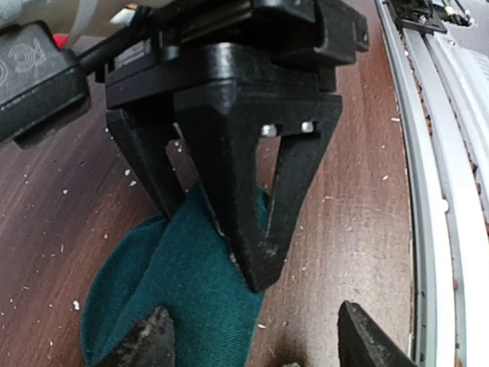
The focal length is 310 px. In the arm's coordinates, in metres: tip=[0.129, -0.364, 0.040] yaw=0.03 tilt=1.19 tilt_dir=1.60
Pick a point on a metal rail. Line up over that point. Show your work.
Metal rail: at (467, 161)
Going straight down, the gripper lands at: (255, 325)
Error right in the picture ≈ 0.146 m
Error up in the picture ≈ 0.100 m
Picture right, in the arm's axes = (cos(yaw), sin(yaw)) = (cos(0.03), sin(0.03)) = (1.000, 0.030)
Picture up, in the arm's axes = (-sin(yaw), cos(yaw)) = (-0.030, 1.000)
Move = error right * picture right + error up * picture up = 0.146 * (1.000, 0.030) + 0.100 * (-0.030, 1.000) = (0.143, 0.104) m
Goal = tip + move = (0.129, -0.364) + (0.143, 0.104) = (0.272, -0.260) m
Distance to move = sqrt(0.143^2 + 0.104^2) = 0.177 m
Already lined up (within 0.02 m)? 0.177 >= 0.02, so no
